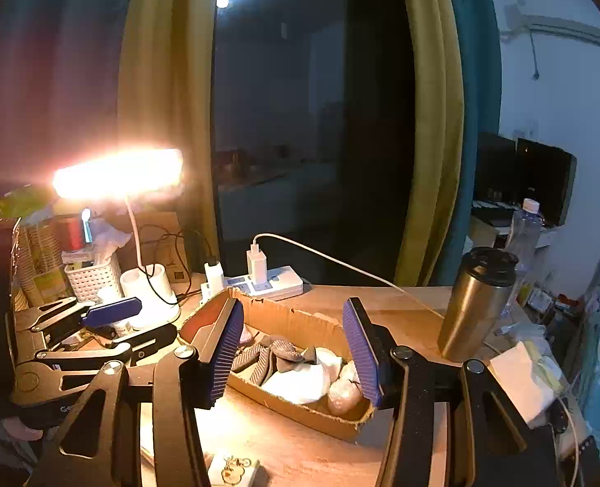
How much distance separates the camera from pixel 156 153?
0.747 feet

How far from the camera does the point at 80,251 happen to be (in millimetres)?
321

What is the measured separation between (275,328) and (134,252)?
1.045ft

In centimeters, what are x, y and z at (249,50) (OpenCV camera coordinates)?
(-15.4, -60.1, 61.1)

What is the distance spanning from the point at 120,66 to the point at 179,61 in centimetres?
15.7

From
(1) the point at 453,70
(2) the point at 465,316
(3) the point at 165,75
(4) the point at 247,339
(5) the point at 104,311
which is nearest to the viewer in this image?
(5) the point at 104,311

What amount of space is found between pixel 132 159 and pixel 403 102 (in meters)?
0.92

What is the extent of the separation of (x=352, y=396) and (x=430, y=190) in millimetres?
746

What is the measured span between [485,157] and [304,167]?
3.421 feet

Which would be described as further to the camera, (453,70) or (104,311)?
(453,70)

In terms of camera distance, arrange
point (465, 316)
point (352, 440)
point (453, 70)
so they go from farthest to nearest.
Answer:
1. point (453, 70)
2. point (465, 316)
3. point (352, 440)

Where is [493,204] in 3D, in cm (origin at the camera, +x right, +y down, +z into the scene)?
(106.1, -20.3, 108.5)

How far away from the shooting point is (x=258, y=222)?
82.9 cm

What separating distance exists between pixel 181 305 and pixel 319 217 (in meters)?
0.58

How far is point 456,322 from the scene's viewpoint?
0.30 meters

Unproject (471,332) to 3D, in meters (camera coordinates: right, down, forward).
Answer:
(0.238, 0.124, 0.277)

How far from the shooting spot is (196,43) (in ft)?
1.23

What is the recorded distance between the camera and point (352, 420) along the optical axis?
24.2 cm

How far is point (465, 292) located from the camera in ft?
0.90

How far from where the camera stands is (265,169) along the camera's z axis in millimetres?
769

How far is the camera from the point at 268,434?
0.23m

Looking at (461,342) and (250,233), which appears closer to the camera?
(461,342)

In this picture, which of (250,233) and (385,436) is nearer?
(385,436)
